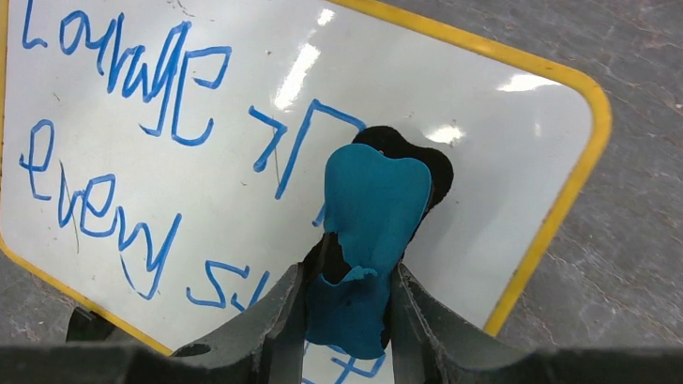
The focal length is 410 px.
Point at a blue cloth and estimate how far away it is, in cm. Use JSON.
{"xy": [379, 185], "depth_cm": 12.7}
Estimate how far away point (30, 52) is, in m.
0.213
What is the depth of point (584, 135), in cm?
14.2
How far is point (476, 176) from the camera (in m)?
0.157
